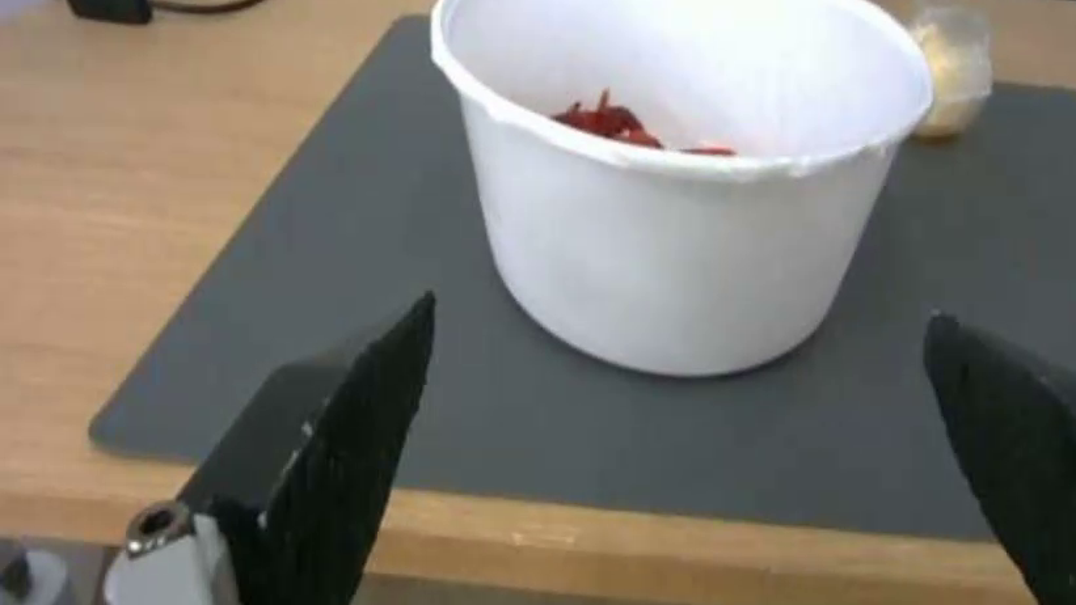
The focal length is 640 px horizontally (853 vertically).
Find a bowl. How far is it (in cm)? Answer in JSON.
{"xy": [682, 203], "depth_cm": 22.5}
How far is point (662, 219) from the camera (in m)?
0.23
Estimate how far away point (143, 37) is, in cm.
47.4
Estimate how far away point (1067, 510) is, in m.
0.09
